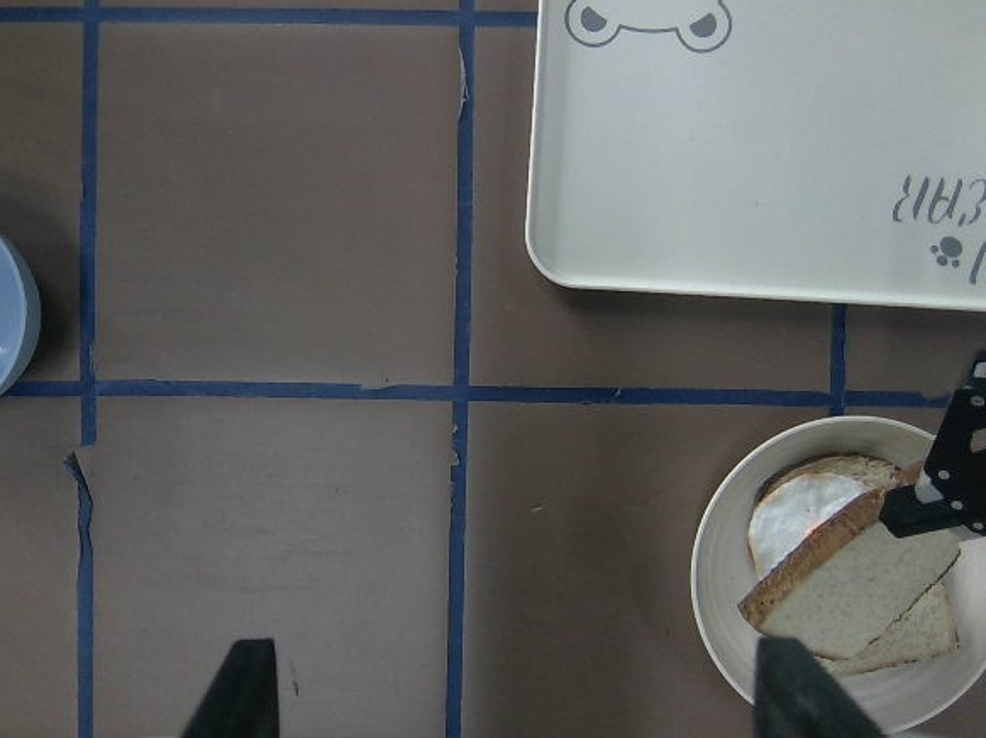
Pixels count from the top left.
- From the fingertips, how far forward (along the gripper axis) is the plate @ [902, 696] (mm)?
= 313
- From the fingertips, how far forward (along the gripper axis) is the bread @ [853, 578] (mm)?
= 291
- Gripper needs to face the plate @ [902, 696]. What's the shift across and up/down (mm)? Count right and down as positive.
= [269, 179]
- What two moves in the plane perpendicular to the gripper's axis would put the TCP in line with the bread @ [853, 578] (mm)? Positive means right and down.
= [221, 93]
